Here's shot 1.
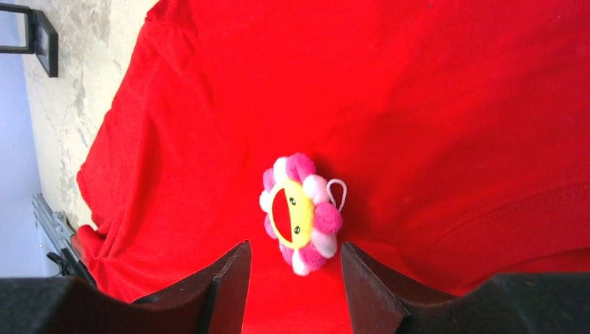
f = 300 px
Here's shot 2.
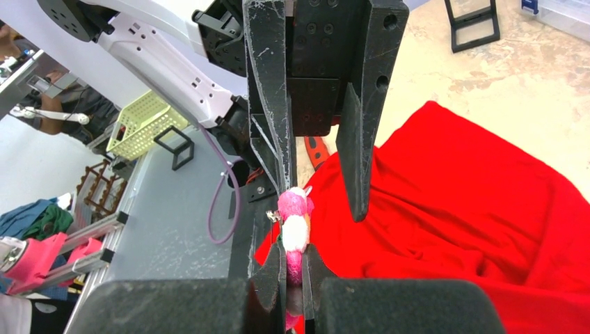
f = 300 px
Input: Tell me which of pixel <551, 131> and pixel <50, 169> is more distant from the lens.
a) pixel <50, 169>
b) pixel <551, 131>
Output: a
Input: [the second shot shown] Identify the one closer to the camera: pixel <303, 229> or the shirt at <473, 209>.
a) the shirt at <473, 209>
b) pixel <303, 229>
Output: b
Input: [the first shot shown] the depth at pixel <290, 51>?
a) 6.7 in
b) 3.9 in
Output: a
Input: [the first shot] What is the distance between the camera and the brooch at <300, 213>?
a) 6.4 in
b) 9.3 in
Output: a
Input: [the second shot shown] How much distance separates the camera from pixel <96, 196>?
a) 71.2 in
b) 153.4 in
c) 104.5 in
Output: c
